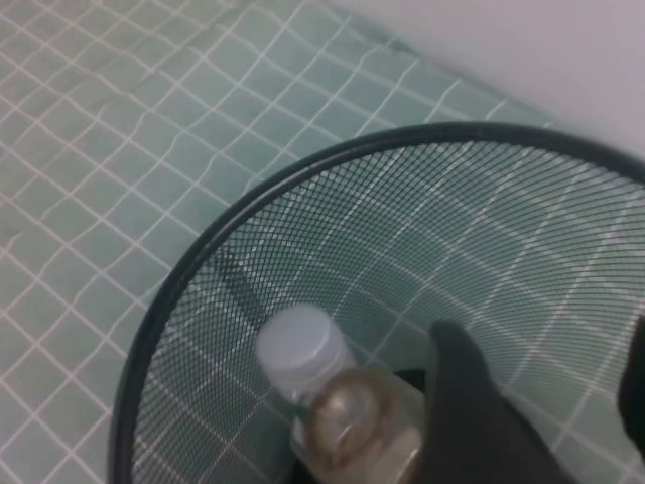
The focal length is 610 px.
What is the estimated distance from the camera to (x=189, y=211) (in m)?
0.567

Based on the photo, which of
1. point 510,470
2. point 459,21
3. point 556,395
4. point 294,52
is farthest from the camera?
point 294,52

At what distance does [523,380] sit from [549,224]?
0.428 ft

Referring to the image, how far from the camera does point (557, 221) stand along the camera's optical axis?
0.483 meters

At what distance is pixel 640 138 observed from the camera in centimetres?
47.0

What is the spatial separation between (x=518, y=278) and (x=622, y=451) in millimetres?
135

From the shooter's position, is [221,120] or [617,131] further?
[221,120]

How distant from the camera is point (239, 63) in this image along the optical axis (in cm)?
64.0

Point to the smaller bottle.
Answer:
(343, 425)

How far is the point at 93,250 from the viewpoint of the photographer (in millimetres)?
559

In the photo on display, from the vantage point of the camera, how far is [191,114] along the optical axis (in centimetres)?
61.9

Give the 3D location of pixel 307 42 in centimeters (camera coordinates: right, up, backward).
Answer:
(-1.3, 22.1, -64.1)

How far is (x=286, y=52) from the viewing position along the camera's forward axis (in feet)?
2.094

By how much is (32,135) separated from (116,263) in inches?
7.30

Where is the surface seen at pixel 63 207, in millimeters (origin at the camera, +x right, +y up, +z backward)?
(-244, 45, -586)

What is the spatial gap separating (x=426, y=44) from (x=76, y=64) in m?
0.379

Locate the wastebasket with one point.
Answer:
[203, 258]

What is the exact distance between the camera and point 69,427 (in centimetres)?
48.0

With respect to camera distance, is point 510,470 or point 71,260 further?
point 71,260
